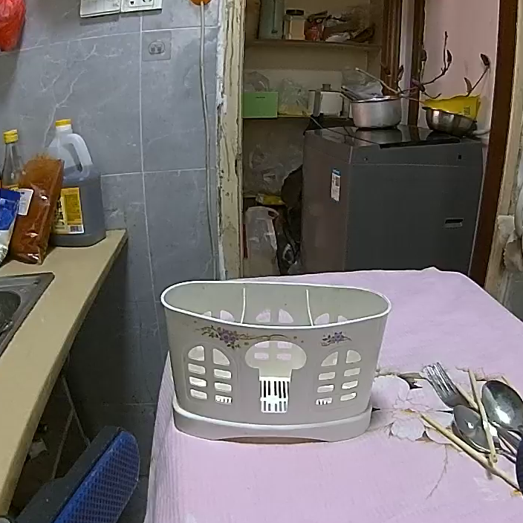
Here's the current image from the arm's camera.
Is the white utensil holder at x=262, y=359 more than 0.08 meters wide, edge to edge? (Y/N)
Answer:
Y
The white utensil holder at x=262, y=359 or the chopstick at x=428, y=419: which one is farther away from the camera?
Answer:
the chopstick
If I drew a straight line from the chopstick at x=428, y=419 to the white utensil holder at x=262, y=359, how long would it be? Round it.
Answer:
0.18 meters
